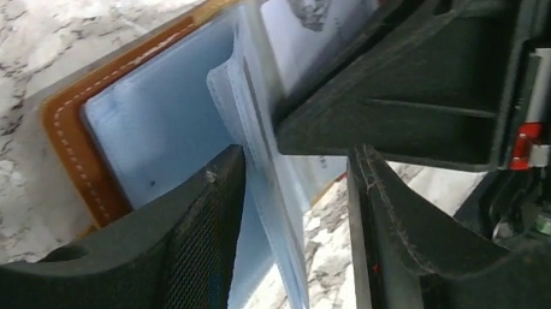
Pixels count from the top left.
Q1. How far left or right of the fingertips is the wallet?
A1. Left: 3.9 centimeters

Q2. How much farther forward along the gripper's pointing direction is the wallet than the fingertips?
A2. 2.7 centimeters

